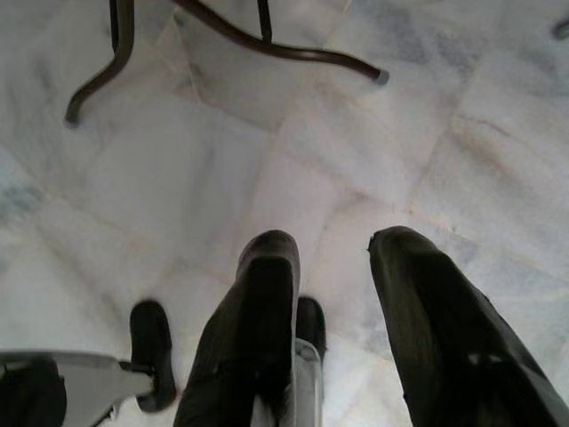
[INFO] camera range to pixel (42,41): 824 mm
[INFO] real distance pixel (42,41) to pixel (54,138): 273 mm
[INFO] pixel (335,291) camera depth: 631 mm
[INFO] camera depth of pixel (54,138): 740 mm
